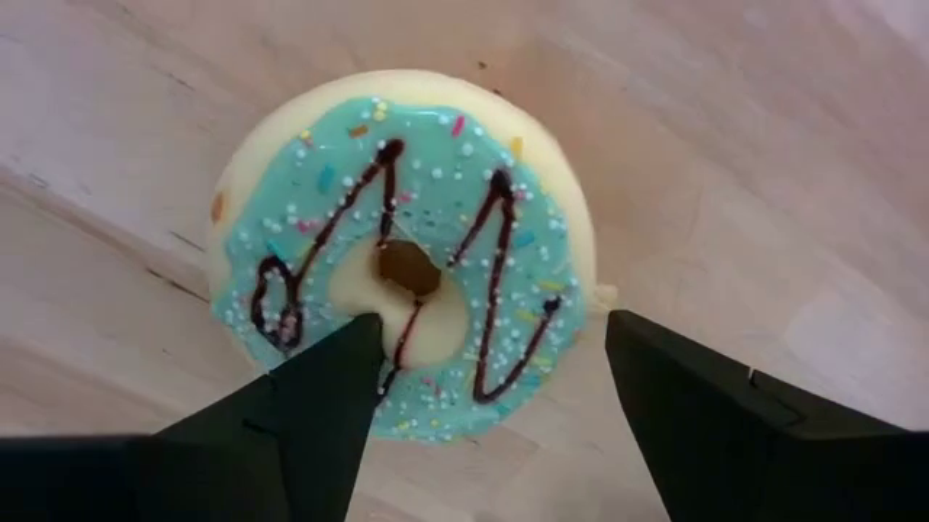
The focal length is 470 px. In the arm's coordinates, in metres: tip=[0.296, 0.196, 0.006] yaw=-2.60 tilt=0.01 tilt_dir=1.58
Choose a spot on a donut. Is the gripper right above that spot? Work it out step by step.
Donut: at (398, 209)
Spot straight below the gripper: (508, 337)
Offset right in the image: about -0.022 m
Offset up in the image: about 0.033 m
Image right, in the arm's axes = (cos(yaw), sin(yaw)) = (cos(-2.60), sin(-2.60)) = (-0.857, -0.516)
Image up, in the arm's axes = (-sin(yaw), cos(yaw)) = (0.516, -0.857)
Move = offset right * image right + offset up * image up = -0.022 * (-0.857, -0.516) + 0.033 * (0.516, -0.857) = (0.036, -0.017) m
Target = tip + move = (0.296, 0.196) + (0.036, -0.017) = (0.332, 0.179) m
Length of the move = sqrt(0.036^2 + (-0.017)^2) = 0.040 m
Lined up (within 0.02 m)? 0.040 >= 0.02, so no
